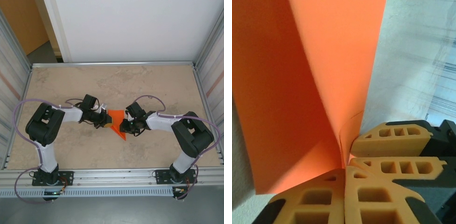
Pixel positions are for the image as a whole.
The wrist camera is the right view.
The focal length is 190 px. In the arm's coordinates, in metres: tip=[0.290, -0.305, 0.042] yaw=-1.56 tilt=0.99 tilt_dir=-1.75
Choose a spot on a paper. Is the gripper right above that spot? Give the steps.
Paper: pixel (310, 64)
Going straight down, the gripper lands at: (307, 154)
Error right in the image ~ 0.009 m
Error up in the image ~ 0.050 m
Image right, in the arm's axes = (cos(yaw), sin(yaw)) = (cos(-1.56), sin(-1.56)) = (0.011, -1.000)
Image up, in the arm's axes = (-sin(yaw), cos(yaw)) = (1.000, 0.011)
Move = error right * image right + error up * image up = 0.009 * (0.011, -1.000) + 0.050 * (1.000, 0.011) = (0.050, -0.008) m
Goal = tip + move = (0.290, -0.305) + (0.050, -0.008) = (0.340, -0.313) m
Length of the move = sqrt(0.050**2 + (-0.008)**2) = 0.051 m
Lined up (within 0.02 m)? 0.051 >= 0.02, so no
